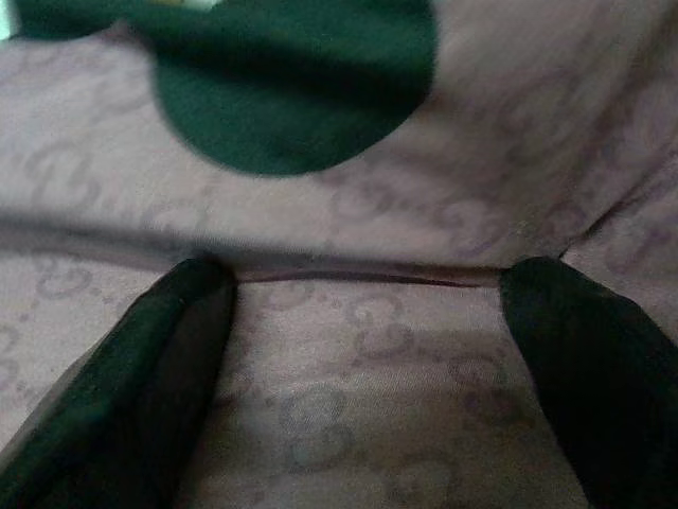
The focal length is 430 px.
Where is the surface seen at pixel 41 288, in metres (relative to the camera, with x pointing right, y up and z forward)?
(-0.068, -0.008, 0.099)

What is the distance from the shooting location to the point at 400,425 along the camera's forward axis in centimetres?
8.0

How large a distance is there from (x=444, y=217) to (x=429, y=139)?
0.058ft

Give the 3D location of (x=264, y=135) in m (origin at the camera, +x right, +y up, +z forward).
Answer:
(-0.014, 0.022, 0.082)

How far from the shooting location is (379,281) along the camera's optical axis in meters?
0.095

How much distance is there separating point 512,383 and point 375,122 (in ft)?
0.190

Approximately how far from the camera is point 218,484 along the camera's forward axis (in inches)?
2.94

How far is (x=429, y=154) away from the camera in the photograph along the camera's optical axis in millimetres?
81

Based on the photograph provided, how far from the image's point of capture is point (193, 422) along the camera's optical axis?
7.4 centimetres

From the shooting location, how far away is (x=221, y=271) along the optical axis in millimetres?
87

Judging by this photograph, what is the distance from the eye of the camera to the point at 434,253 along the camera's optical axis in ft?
0.297

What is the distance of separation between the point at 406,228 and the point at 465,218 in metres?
0.013

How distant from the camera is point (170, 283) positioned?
0.075 meters

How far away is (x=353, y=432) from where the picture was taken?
8.0 centimetres

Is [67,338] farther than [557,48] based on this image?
Yes

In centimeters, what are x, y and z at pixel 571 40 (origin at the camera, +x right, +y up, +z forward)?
(3.7, 3.4, 6.8)

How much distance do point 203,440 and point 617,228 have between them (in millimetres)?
96

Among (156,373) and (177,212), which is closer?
(156,373)

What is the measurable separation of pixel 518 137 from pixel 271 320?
0.201 feet

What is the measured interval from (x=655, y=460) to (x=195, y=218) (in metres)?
0.086
